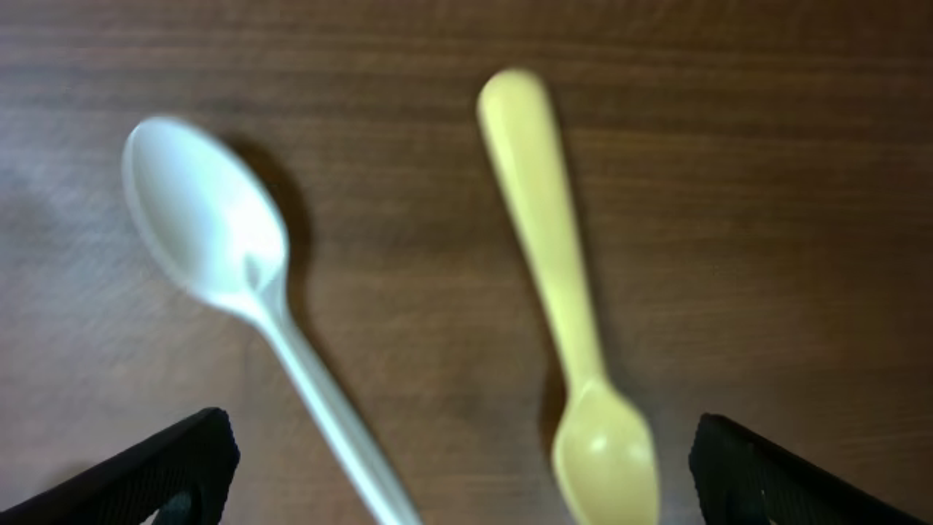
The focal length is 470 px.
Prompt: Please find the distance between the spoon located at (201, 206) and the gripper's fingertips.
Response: 10.7 cm.

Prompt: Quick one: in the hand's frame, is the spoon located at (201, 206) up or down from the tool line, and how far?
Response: Up 2.6 cm.

